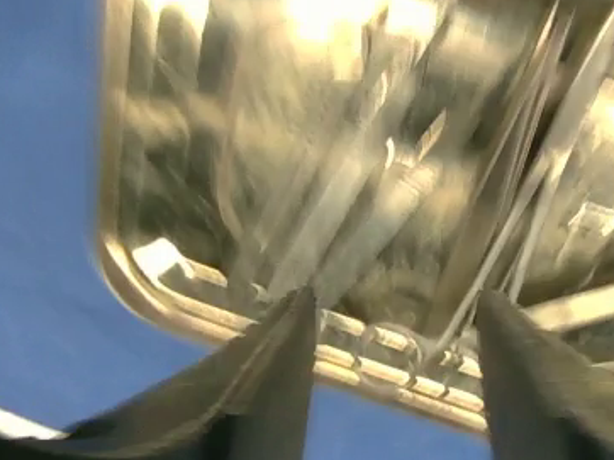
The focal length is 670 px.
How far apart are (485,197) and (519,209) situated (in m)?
0.01

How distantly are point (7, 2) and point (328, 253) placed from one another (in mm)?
124

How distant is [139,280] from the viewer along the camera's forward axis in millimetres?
251

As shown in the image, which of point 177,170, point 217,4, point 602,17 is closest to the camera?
point 602,17

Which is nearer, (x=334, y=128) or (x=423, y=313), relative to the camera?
(x=334, y=128)

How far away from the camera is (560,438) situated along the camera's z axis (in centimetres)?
6.5

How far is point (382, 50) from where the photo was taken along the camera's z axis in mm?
183

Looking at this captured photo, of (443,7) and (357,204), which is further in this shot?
(357,204)

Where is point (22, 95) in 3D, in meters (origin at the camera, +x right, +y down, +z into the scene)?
(-0.091, -0.044, 0.231)

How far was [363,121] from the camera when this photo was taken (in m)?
0.20

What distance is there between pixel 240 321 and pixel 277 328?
133mm

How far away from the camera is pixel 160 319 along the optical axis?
0.26m

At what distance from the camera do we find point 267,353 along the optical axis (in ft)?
0.34

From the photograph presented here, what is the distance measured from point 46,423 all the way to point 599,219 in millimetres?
262

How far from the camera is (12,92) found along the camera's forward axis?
0.758ft

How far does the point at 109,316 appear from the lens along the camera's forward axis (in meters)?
0.27

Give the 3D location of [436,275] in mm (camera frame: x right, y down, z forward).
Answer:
(42, 15, 214)

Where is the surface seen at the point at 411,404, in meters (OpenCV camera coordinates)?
(0.038, 0.064, 0.243)

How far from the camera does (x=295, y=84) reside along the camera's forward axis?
0.20m

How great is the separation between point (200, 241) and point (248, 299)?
0.03 m

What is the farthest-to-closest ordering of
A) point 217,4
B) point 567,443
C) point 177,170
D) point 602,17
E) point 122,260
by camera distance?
point 122,260 > point 177,170 > point 217,4 > point 602,17 > point 567,443

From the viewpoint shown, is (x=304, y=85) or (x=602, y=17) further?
(x=304, y=85)

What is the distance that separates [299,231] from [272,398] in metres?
0.14
